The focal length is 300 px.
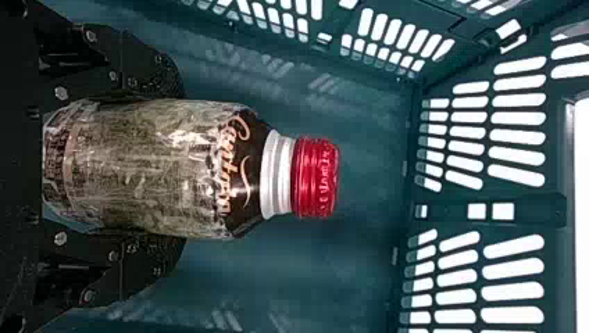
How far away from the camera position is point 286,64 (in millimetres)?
307

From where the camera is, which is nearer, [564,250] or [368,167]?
[564,250]

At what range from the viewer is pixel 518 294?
18.4cm

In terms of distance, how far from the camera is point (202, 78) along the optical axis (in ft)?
0.93

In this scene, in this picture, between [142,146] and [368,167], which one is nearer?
[142,146]

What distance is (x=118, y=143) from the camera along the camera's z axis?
0.14 m

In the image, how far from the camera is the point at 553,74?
0.19m

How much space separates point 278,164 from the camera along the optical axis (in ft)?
0.47

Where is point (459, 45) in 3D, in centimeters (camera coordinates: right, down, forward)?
(14.1, -10.3, 25.6)

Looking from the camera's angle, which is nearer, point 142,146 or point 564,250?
point 142,146

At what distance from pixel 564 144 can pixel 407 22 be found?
0.14 metres

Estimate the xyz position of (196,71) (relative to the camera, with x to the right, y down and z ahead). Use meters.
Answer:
(-0.093, -0.089, 0.284)

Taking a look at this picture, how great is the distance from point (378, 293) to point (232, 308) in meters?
0.14

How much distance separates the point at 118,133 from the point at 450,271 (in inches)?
9.87

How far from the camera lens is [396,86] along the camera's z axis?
0.33 meters

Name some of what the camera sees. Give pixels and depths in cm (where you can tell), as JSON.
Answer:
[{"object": "dark shoulder band", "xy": [245, 167]}, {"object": "cap", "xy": [316, 179], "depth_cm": 14.0}]

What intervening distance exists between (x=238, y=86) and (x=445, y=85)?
0.662 ft

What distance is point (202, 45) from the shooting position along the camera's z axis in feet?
0.95
